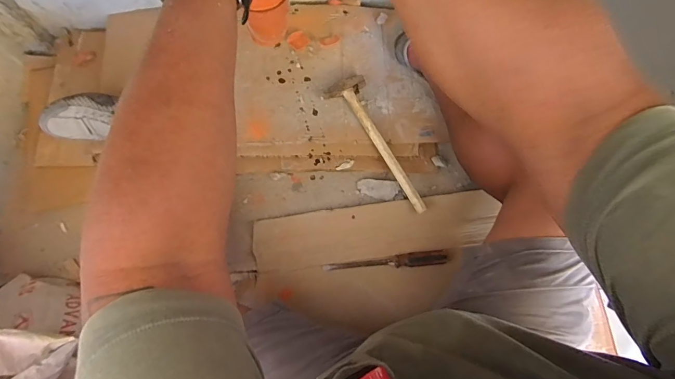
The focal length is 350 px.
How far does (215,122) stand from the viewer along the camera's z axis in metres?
0.26

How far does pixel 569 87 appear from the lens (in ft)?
0.69

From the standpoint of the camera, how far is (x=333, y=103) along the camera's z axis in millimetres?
748

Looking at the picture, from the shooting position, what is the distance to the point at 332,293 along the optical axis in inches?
26.56

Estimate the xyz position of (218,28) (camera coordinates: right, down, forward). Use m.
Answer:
(-0.089, -0.120, 0.264)

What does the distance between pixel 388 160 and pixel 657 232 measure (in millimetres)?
536

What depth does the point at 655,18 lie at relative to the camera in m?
0.49

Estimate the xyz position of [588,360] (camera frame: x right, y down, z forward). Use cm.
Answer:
(17.0, 11.6, 24.0)

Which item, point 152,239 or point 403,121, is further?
point 403,121

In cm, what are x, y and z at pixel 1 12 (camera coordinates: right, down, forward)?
(-70.6, -37.4, 74.5)

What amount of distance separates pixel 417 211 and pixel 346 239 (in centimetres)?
14.8

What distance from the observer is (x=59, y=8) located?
79.2 cm

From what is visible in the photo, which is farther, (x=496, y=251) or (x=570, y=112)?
(x=496, y=251)

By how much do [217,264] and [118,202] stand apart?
0.08 m

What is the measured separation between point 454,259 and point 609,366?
437 millimetres

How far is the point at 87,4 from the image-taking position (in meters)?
0.80

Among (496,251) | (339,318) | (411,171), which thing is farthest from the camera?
(411,171)

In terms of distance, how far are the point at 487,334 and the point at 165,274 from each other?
27.9 cm

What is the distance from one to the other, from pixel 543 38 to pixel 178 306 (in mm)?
266

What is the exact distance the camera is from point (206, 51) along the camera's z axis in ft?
0.83

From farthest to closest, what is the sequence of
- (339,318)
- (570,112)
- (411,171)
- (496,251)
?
(411,171) > (339,318) > (496,251) > (570,112)

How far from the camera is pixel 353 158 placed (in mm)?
732
